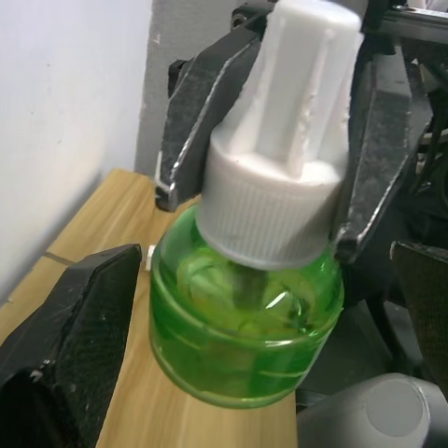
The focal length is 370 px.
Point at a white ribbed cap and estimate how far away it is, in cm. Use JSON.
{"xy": [278, 151], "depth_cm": 6.4}
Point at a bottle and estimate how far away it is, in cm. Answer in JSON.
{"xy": [247, 289], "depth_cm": 8.0}
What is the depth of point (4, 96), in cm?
29.5
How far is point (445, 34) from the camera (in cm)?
11.1
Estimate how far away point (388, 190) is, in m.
0.066
